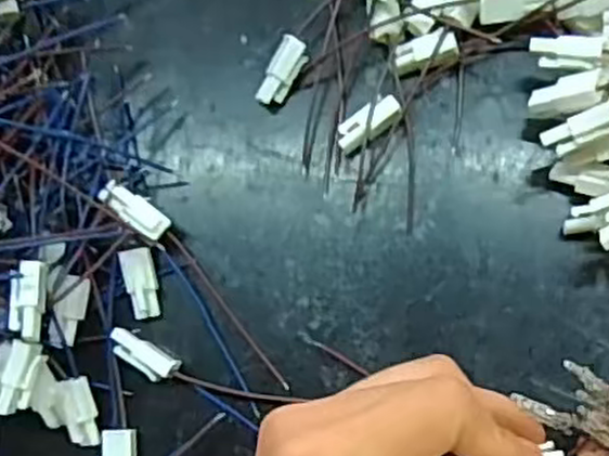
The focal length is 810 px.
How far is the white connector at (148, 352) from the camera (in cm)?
28.9
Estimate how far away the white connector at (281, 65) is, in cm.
29.3
